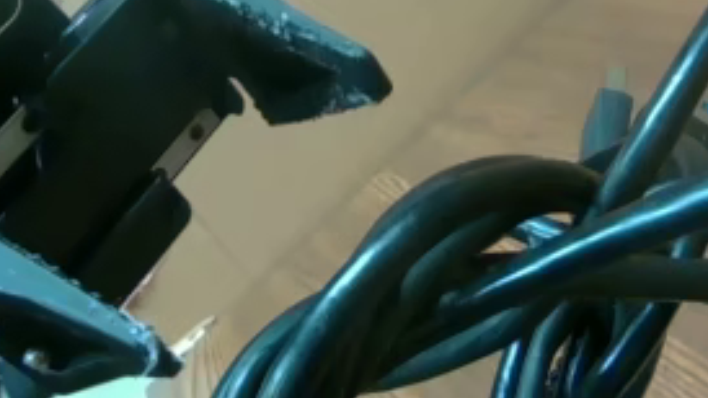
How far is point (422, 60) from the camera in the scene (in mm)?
1109

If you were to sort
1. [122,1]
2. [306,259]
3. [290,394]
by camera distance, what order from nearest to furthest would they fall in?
[290,394] → [122,1] → [306,259]

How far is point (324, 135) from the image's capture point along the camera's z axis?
1086 millimetres

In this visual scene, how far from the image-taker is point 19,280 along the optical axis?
191mm

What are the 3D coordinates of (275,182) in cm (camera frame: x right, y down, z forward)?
(-10.3, -2.2, 107.9)

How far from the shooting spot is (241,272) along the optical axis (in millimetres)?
1088

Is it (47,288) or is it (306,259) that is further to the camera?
(306,259)

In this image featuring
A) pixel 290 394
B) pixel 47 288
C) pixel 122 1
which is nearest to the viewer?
pixel 290 394

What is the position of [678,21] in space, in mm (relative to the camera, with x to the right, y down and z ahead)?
(344, -190, 917)

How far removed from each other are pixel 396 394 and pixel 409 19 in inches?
20.82

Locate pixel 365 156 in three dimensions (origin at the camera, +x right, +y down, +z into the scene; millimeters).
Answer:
(13, -57, 1113)

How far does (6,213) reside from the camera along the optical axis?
0.776 ft

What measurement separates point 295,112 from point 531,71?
834 mm

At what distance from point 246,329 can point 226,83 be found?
2.513 ft

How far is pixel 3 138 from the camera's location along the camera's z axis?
0.23 meters

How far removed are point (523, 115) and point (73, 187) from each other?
790mm

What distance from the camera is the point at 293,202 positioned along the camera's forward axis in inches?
43.04

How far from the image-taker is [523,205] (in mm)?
102

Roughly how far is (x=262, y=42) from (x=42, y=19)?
67 millimetres

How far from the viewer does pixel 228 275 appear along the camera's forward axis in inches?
42.64

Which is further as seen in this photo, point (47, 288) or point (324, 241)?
point (324, 241)

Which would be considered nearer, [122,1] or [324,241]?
[122,1]

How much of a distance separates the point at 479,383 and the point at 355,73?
52.0cm
